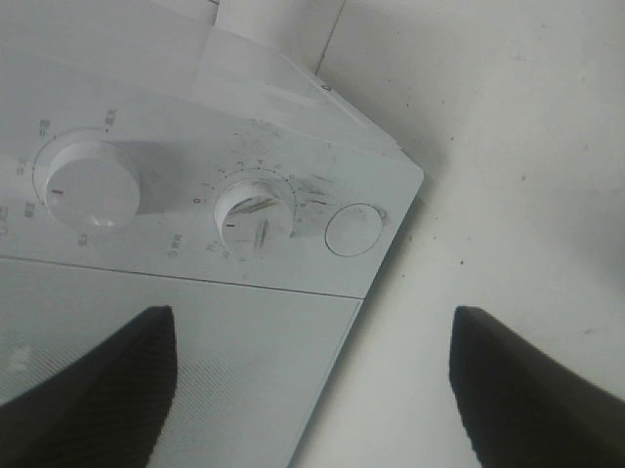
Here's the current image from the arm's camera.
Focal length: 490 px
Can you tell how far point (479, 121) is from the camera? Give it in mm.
275 mm
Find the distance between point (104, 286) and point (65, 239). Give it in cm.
3.2 cm
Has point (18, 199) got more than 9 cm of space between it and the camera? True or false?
true
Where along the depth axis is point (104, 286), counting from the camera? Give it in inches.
9.7 in
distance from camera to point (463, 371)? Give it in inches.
4.4 in
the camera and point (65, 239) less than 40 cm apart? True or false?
true
